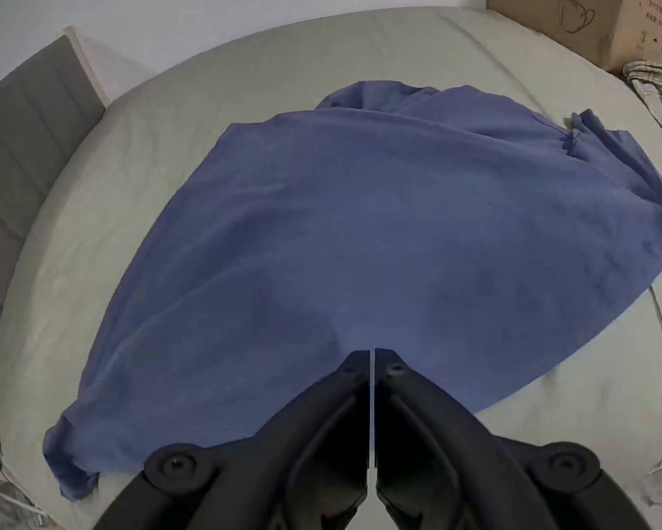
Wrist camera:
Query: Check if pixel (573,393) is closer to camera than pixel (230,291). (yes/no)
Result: yes
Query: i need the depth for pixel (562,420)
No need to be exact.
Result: 12 cm
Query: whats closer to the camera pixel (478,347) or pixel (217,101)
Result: pixel (478,347)
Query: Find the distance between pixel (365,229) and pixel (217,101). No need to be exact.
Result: 40 cm
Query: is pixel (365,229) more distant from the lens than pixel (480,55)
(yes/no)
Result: no
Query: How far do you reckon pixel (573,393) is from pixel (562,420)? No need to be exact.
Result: 2 cm
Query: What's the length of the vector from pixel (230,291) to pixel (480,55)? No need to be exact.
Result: 55 cm
